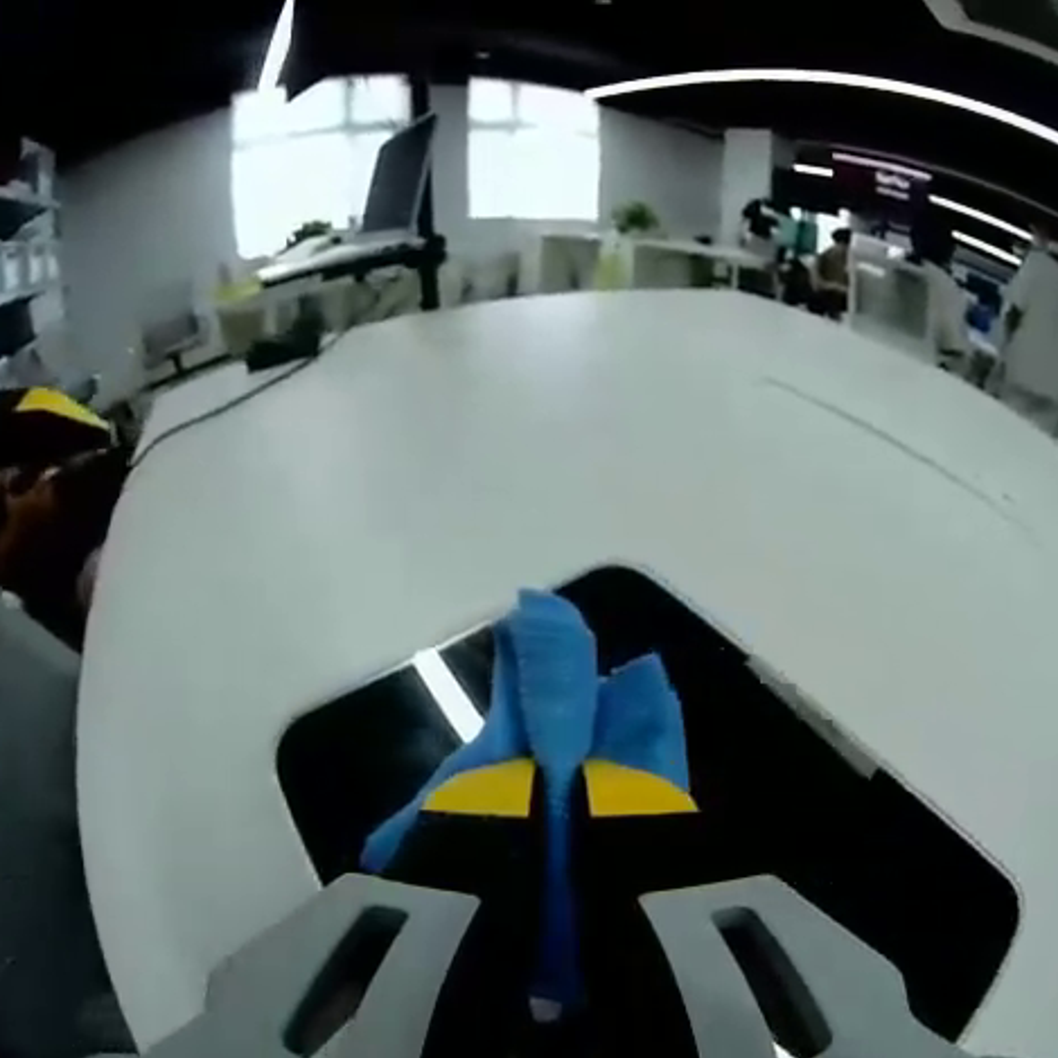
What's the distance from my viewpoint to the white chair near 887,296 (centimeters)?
137.8
